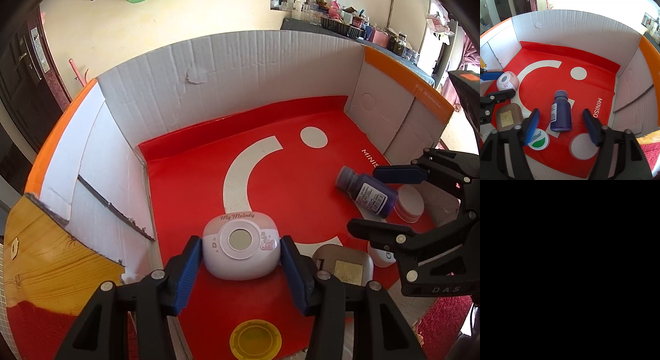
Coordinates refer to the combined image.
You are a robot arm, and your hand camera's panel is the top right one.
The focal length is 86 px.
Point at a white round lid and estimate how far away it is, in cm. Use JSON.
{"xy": [583, 147], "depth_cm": 8.0}
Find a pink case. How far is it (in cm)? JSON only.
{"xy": [508, 82], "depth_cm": 12.2}
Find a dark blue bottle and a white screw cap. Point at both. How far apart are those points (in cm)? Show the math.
Dark blue bottle: pixel (561, 115), depth ≈ 9.3 cm
White screw cap: pixel (539, 141), depth ≈ 8.6 cm
Offset in the image plane ≈ 4.3 cm
Depth offset = 9.3 − 8.6 = 0.7 cm
Distance = √(offset in the image plane² + depth offset²) = √(4.3² + 0.7²) = 4.4 cm
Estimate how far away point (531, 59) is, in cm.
17.6
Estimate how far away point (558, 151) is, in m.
0.090
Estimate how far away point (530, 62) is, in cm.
17.2
